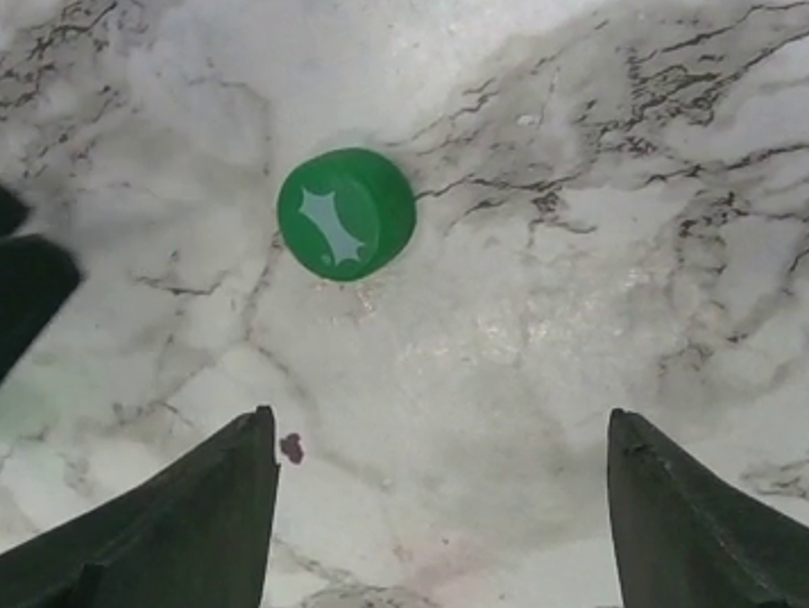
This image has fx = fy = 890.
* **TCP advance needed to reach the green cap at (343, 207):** 6.5 centimetres
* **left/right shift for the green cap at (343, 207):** 2.3 centimetres left
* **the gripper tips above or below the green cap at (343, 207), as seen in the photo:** below
